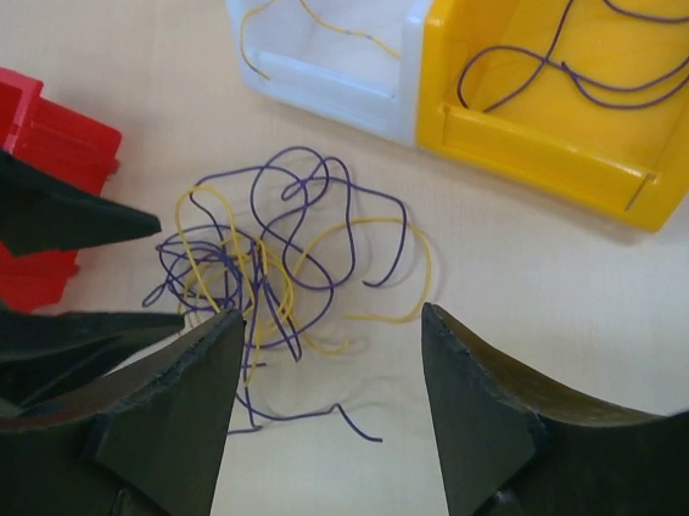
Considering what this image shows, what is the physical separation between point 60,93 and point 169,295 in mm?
220

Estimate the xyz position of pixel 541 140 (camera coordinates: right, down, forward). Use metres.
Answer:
(0.087, -0.052, 0.211)

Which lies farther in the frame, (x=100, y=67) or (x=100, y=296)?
(x=100, y=67)

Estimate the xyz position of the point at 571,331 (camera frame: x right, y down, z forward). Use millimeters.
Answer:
(113, 37, 238)

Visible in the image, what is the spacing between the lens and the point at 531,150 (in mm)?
216

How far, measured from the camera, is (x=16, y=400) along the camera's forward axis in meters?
0.201

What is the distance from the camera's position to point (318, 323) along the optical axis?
0.291m

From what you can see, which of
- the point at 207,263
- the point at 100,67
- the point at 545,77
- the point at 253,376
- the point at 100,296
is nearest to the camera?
the point at 545,77

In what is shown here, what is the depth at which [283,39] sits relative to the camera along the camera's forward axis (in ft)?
0.960

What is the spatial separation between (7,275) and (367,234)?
0.247 meters

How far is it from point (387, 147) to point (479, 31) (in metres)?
0.082

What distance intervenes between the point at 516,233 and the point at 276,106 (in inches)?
6.96

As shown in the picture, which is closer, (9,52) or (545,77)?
(545,77)

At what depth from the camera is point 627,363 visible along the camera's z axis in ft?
0.744

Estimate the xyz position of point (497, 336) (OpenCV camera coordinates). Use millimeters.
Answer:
(80, 41, 251)

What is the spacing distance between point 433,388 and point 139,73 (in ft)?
1.175

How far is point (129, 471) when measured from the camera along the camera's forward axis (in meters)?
0.072

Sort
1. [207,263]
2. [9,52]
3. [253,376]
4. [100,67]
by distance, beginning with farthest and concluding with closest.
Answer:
[9,52], [100,67], [207,263], [253,376]

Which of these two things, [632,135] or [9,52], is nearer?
[632,135]

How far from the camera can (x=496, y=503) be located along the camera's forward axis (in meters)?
0.076

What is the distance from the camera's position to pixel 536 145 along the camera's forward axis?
0.213 meters

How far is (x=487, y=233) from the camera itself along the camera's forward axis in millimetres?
259

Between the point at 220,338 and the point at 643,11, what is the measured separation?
0.859ft
